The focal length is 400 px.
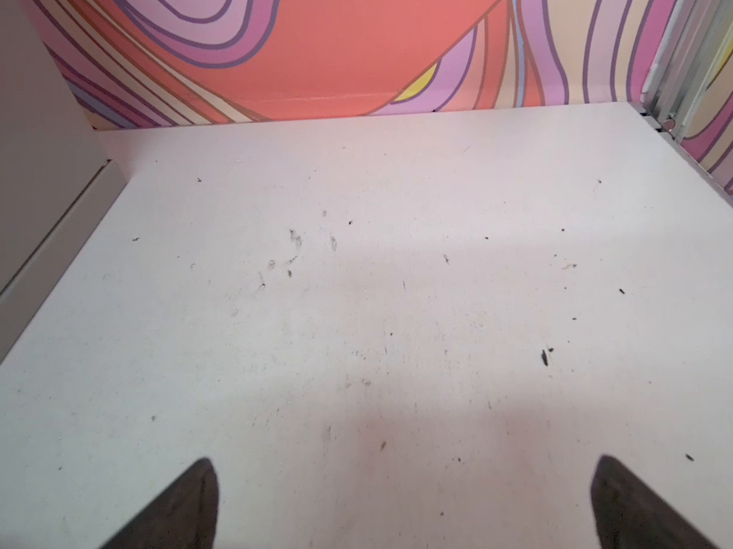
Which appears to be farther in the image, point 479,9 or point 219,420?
point 479,9

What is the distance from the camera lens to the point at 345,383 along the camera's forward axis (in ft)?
0.653

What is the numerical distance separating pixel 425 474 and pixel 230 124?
1.093 feet

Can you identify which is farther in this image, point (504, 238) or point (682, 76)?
point (682, 76)

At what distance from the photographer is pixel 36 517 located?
0.572 ft

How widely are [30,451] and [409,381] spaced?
17.2 cm

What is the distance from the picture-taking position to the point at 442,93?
394 millimetres

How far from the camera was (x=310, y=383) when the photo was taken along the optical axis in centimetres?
20.0

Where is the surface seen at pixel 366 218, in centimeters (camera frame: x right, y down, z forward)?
(0.1, -3.8, 27.7)

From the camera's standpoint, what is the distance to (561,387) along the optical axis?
0.186 metres

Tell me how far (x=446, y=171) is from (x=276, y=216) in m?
0.135

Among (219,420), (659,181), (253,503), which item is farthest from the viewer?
(659,181)

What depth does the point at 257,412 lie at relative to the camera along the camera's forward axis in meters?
0.193

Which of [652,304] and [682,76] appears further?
[682,76]

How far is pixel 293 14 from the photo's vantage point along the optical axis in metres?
0.352

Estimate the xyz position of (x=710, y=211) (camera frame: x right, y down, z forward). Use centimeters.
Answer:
(23.9, -4.1, 25.4)

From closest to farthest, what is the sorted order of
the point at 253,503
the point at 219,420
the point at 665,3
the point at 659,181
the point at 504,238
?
the point at 253,503 < the point at 219,420 < the point at 504,238 < the point at 659,181 < the point at 665,3

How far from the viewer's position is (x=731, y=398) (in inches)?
6.86

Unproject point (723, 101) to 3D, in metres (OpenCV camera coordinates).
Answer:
(0.328, -0.149, 0.329)

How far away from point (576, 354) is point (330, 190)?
19.7 centimetres

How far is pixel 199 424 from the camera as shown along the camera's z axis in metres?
0.193

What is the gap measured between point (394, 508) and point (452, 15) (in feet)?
1.204

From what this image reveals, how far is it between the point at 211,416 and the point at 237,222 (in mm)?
133
